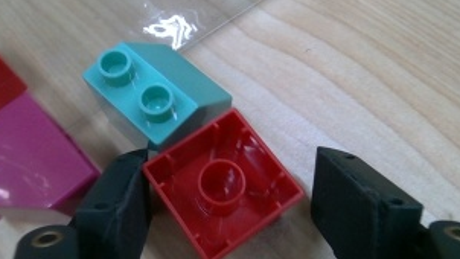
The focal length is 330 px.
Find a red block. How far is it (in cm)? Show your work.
Position in the image: (224, 186)
Edge pixels: (192, 136), (257, 232)
Size in the image = √((257 - 192)² + (232 - 136)²) = 116 px
True size ≈ 2.8 cm
Distance from the camera = focal length · true size / size in the image = 330 · 2.8 / 116 = 8.0 cm
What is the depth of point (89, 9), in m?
0.14
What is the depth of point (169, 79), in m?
0.09
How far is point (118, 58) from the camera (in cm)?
9.4
